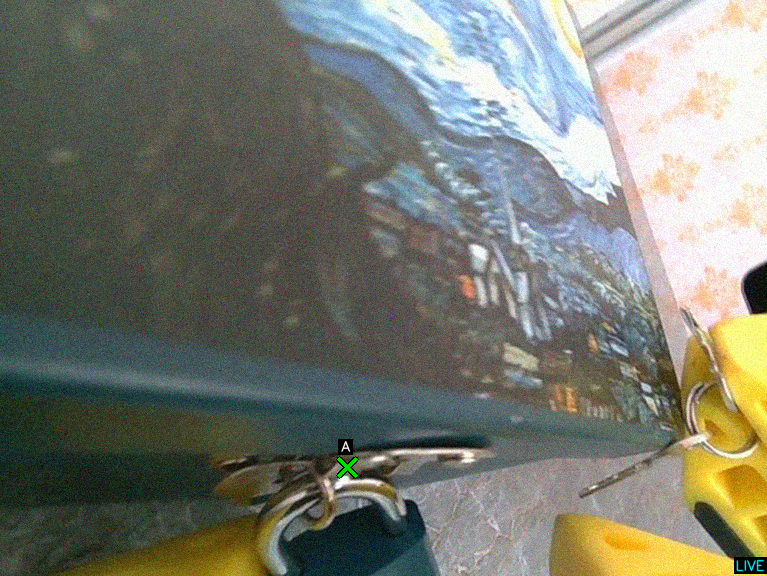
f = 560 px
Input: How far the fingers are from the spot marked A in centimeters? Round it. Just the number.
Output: 3
